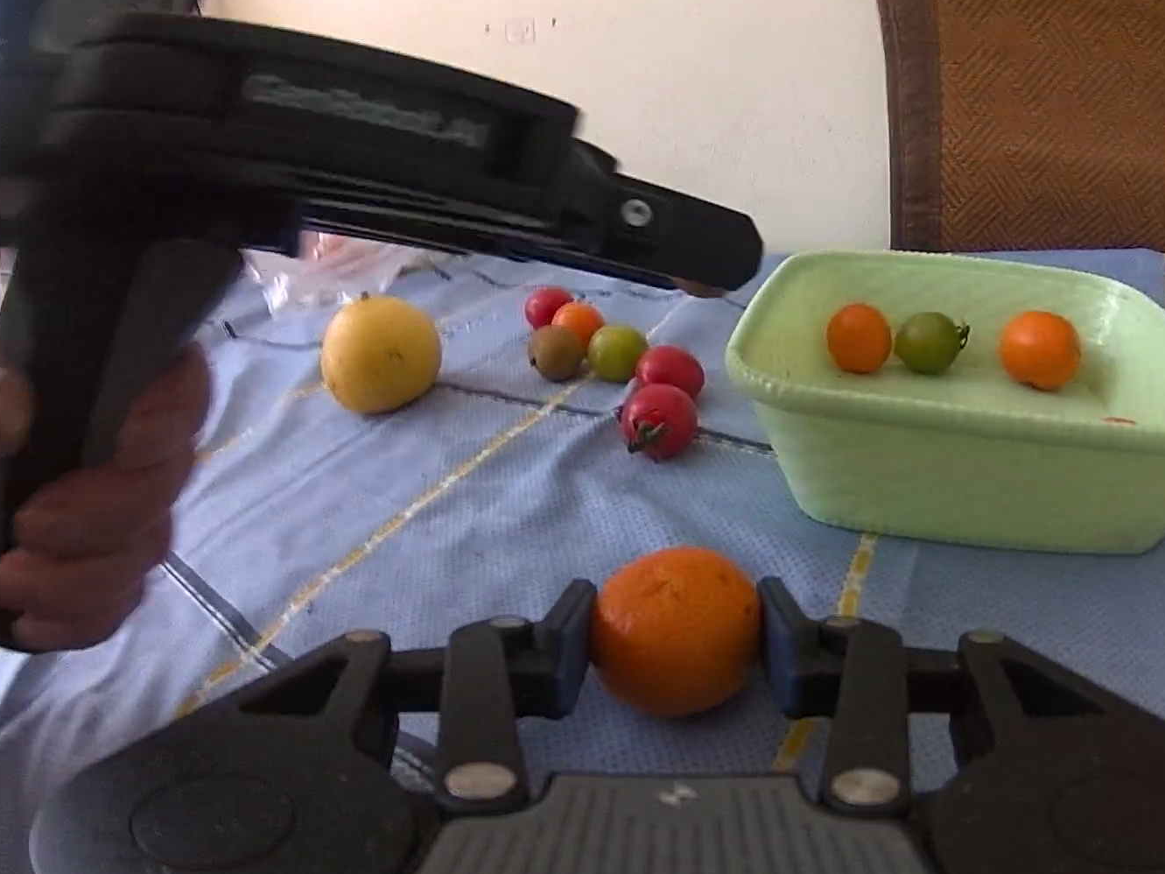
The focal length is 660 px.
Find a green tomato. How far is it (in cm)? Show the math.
Pixel: (616, 349)
Edges: (601, 378), (628, 327)
Size in the image = √((628 − 601)² + (378 − 327)²) = 58 px
Actual size ≈ 2.8 cm
Depth = focal length × actual size / size in the image = 660 × 2.8 / 58 = 31.9 cm
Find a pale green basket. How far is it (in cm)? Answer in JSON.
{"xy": [966, 456], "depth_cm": 16.6}
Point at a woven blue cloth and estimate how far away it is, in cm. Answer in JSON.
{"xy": [460, 507], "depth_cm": 23.4}
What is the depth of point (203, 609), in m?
0.188
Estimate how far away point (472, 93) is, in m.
0.074
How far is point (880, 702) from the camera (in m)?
0.073
